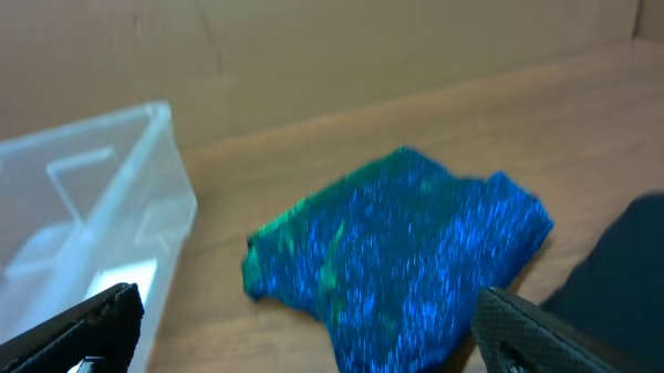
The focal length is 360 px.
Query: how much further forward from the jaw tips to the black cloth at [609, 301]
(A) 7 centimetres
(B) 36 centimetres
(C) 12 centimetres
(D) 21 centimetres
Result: C
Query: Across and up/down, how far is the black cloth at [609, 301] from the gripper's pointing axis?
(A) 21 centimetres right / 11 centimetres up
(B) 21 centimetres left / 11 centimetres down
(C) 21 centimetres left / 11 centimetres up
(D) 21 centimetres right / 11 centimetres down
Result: D
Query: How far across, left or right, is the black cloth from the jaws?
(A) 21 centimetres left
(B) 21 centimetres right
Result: B
